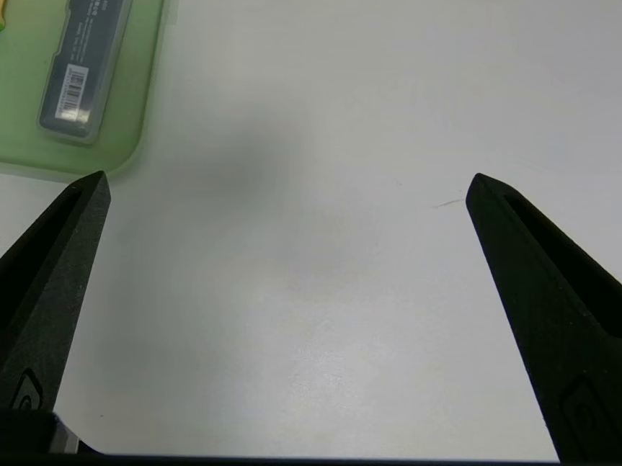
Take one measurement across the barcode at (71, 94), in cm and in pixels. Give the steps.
Actual size ~ 3.4 cm
Edge pixels: (66, 119), (77, 66)
Size in the image = sqrt((77 - 66)**2 + (119 - 66)**2) = 54 px
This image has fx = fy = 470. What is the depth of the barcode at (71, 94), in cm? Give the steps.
Depth = focal length * actual size / size in the image = 470 * 3.4 / 54 = 29.6 cm
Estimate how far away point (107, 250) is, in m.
0.295
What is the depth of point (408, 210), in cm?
30.1
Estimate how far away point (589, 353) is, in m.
0.073
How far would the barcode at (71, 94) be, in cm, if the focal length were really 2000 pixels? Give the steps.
Depth = focal length * actual size / size in the image = 2000 * 3.4 / 54 = 125.9 cm
